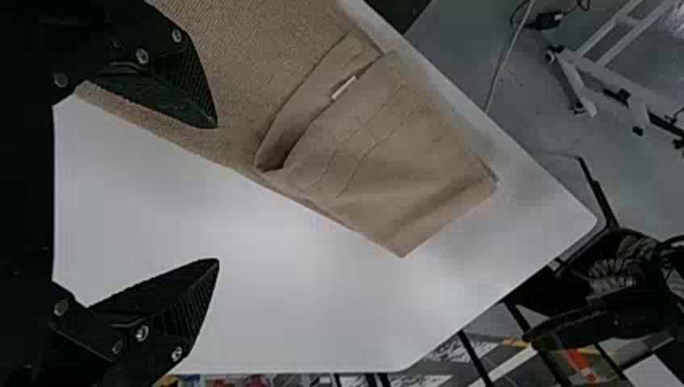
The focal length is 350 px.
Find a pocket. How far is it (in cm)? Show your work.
Position in the image: (381, 165)
Endpoints: (336, 217), (445, 117)
Size in pixels = sqrt((445 - 336)**2 + (217 - 117)**2) = 148 px
True size ~ 17.0 cm
Distance = focal length * true size / size in pixels = 350 * 17.0 / 148 = 40.2 cm
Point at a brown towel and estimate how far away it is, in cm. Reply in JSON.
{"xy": [362, 153], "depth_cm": 37.9}
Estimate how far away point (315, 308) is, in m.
0.575
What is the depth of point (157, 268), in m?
0.402
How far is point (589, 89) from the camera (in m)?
1.490
